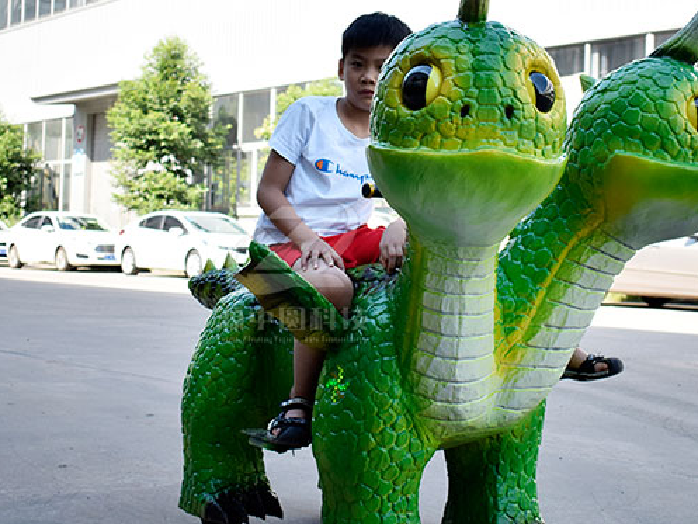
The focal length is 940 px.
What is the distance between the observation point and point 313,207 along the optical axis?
2853 mm

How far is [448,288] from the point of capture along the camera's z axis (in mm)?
2183

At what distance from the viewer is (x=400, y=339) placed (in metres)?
2.33

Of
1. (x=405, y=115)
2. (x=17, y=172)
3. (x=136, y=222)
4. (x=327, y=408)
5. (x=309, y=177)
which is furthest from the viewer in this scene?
(x=17, y=172)

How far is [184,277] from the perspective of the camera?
60.1ft

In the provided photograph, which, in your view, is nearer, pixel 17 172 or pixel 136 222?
pixel 136 222

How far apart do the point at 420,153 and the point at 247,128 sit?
21.1 m

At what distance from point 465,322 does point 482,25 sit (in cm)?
67

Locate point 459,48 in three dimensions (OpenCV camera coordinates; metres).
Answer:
(0.24, -0.46, 2.04)

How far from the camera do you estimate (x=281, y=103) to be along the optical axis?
18.9 metres

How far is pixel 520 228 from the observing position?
247 cm

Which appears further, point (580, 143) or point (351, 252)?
point (351, 252)

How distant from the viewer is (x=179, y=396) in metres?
5.57

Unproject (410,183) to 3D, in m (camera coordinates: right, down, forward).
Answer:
(0.13, -0.17, 2.00)

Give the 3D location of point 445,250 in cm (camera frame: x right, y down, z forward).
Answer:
(22, -3, 214)

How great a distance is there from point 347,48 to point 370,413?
3.57ft

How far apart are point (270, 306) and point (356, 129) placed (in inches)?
30.1

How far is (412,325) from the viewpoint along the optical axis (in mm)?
2286

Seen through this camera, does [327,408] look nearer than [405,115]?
No

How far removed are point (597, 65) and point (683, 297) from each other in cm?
572

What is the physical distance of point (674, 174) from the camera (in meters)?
2.20

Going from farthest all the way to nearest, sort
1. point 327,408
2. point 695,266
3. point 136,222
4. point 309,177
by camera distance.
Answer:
point 136,222, point 695,266, point 309,177, point 327,408

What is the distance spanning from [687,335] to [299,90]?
11.3 m
